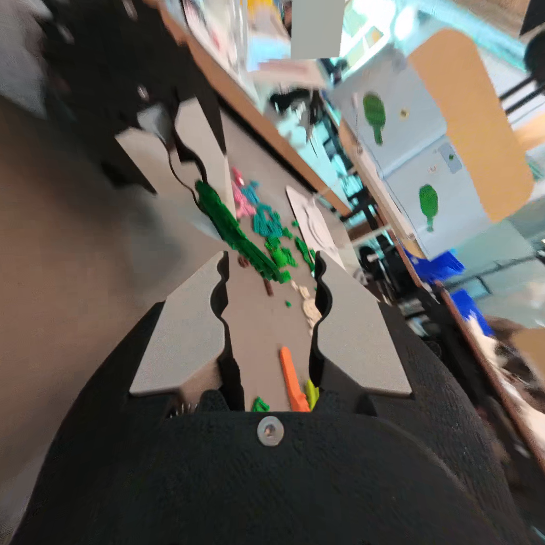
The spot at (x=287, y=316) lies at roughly 31.3cm from the camera.
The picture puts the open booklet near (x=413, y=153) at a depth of 41.5cm.
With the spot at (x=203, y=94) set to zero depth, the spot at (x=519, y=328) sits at 150.9cm.
